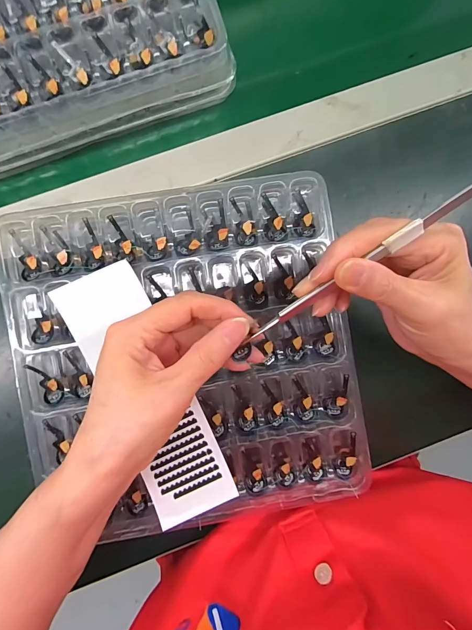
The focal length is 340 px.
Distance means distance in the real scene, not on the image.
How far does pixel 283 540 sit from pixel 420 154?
1.180 ft

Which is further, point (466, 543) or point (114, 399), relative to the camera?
point (466, 543)

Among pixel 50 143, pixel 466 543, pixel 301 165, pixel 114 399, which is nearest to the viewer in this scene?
pixel 114 399

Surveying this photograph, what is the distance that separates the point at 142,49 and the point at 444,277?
0.870 ft

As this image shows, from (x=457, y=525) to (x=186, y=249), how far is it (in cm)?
27.9

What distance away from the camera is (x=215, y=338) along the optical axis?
7.61 inches

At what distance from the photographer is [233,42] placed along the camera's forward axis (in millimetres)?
679

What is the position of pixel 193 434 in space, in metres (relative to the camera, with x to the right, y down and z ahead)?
(-0.032, 0.089, 0.259)

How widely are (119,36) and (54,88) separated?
0.063 m

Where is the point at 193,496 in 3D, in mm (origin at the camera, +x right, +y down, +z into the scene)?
(-32, 134, 258)

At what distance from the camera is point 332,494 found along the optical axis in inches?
10.87

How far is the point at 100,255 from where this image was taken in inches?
10.33

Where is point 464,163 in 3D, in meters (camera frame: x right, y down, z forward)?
(0.221, -0.147, 0.326)

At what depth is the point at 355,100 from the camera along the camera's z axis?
31.0 centimetres

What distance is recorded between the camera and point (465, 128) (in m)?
0.326

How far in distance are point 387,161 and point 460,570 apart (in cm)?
32.5

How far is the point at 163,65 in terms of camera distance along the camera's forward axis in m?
0.253

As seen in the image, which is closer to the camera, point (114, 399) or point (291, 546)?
point (114, 399)

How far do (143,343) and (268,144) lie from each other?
0.225 m

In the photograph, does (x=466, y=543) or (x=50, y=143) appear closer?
(x=466, y=543)

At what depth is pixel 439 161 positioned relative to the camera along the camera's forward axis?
1.072 ft

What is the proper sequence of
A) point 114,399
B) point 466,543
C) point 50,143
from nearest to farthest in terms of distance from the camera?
point 114,399 → point 466,543 → point 50,143

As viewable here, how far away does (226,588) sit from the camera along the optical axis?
0.238 m
